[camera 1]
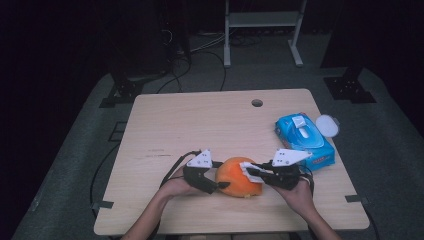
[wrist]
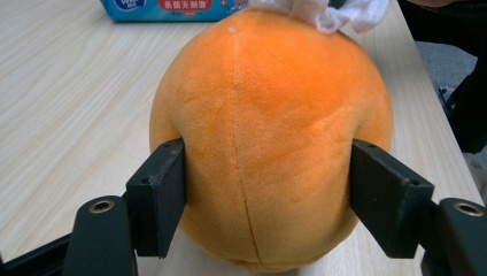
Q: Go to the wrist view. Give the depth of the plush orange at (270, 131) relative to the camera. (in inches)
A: 3.0
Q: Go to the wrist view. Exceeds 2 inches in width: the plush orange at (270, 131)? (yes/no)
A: yes
